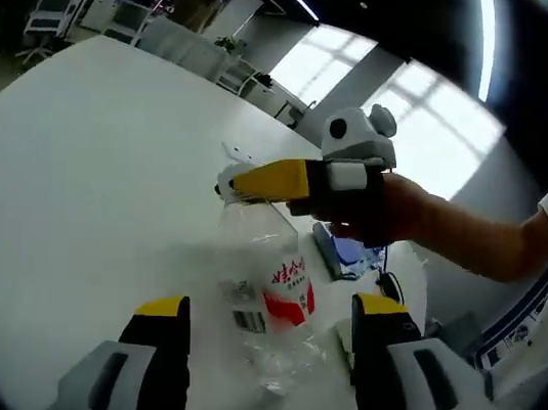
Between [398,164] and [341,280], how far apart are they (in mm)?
2497

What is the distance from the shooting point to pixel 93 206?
139 millimetres

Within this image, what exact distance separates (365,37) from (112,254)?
425.8 cm

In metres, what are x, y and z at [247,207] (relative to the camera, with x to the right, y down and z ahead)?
(-0.018, 0.001, 0.145)

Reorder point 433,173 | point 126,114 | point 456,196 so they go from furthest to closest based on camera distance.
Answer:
point 433,173
point 456,196
point 126,114

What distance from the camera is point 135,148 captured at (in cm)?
22.5

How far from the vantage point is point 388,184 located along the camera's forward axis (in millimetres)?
192

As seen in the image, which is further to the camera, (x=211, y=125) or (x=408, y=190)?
(x=211, y=125)

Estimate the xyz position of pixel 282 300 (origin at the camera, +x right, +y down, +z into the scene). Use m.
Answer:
(0.006, 0.066, 0.139)

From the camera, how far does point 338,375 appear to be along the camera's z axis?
183 mm

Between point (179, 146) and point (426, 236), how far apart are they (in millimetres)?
353

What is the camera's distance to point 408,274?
2.579 feet

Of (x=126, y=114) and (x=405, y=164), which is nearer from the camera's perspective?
(x=126, y=114)

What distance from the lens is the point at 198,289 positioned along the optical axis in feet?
0.546

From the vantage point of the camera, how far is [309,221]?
43.0cm

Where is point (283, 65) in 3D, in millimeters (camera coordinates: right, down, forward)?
(204, -2947, 3885)

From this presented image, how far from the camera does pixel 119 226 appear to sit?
0.150m

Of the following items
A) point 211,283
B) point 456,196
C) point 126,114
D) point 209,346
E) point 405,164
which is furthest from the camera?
point 405,164

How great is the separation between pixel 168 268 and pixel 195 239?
4.9 centimetres

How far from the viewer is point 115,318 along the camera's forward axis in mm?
100

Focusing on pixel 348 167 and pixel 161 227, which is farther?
pixel 161 227

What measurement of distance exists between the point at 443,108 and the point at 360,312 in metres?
3.075

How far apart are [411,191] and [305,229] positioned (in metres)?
0.228
